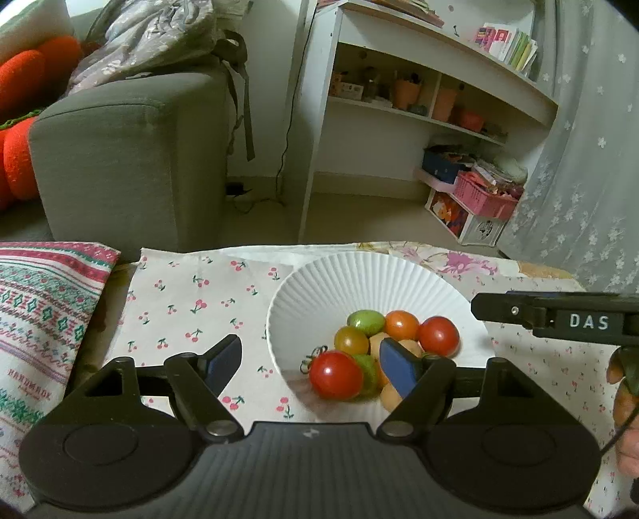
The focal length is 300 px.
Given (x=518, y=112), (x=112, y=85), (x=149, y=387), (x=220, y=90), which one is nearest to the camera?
(x=149, y=387)

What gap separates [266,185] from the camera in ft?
3.78

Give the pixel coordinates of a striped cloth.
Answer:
(44, 319)

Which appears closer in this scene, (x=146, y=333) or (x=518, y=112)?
(x=146, y=333)

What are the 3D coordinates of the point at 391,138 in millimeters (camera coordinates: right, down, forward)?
(355, -598, 1192)

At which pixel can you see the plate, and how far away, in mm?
(360, 276), 312 mm

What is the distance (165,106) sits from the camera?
0.22 m

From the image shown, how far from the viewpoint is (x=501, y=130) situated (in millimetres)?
1048

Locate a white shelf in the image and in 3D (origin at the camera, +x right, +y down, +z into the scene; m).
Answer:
(419,100), at (0.430, -0.685, 0.977)

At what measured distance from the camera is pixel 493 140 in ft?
3.42

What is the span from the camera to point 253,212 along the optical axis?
1082mm

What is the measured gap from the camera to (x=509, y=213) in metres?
1.06

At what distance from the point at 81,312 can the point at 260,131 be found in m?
0.99

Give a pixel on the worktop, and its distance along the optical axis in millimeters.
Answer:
(192,296), 292 millimeters

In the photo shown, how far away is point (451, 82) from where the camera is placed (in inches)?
38.15

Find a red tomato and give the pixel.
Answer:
(336, 375)

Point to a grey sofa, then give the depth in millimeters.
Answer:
(132, 160), 239 millimeters

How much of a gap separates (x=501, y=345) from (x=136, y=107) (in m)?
0.48

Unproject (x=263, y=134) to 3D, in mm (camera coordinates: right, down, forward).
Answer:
(-181, -527, 1034)

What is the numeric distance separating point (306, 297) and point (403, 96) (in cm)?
103.9

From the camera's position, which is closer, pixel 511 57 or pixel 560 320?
pixel 560 320

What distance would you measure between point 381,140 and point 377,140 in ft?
0.07

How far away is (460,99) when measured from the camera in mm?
1045
